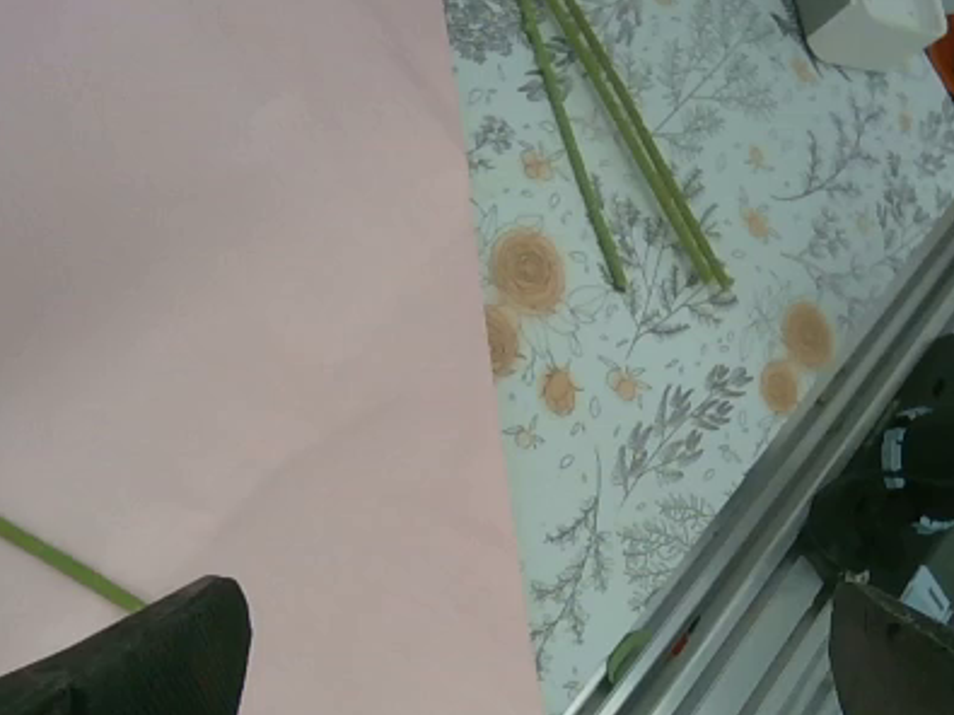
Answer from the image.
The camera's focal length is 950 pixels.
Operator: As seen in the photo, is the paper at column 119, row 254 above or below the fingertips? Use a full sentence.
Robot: The paper at column 119, row 254 appears above the fingertips in the photo.
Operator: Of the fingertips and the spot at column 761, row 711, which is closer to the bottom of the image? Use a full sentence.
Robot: The spot at column 761, row 711 is closer to the bottom edge than the fingertips.
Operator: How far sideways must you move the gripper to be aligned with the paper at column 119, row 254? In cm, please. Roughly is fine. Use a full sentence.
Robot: The lateral offset of the paper at column 119, row 254 from the gripper fingertips is 14 centimeters left.
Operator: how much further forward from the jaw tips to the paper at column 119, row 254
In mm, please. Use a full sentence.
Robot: The axial distance from the jaws to the paper at column 119, row 254 is 186 millimeters.
